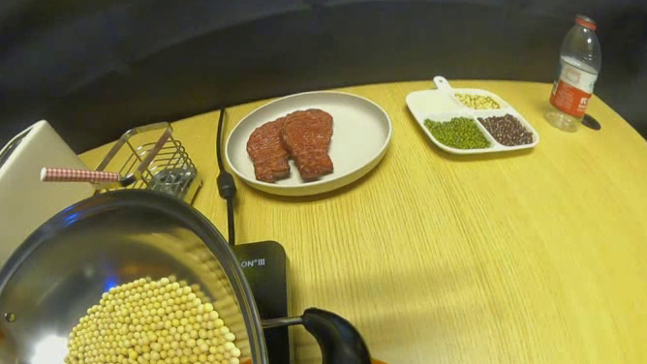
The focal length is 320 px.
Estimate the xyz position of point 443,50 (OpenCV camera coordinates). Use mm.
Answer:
(192, -249, 437)

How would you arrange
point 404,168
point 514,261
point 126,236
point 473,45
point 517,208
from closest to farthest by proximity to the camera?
point 126,236 → point 514,261 → point 517,208 → point 404,168 → point 473,45

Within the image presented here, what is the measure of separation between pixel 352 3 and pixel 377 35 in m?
0.071

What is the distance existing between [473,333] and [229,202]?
260 millimetres

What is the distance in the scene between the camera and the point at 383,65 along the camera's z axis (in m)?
0.461

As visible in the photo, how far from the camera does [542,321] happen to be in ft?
0.589

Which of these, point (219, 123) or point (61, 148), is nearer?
point (61, 148)

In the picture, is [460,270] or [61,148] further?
[61,148]

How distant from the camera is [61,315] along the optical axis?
15.3cm

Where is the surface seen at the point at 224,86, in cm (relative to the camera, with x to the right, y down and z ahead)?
(-15.3, -18.0, 45.8)

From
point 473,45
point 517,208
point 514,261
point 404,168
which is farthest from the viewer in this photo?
point 473,45

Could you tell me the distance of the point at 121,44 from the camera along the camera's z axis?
0.357m

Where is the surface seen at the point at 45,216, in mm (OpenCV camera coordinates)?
(-289, 23, 225)

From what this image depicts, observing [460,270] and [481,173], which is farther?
[481,173]

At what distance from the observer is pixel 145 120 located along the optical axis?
476mm

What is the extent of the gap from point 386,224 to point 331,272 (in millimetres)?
73

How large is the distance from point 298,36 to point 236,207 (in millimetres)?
298

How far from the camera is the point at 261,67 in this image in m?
0.444

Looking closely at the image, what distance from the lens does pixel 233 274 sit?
117mm

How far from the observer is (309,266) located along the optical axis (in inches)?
10.14

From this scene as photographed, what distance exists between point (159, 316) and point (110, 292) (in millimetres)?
56

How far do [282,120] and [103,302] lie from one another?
31.0 centimetres

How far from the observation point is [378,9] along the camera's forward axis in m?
0.384
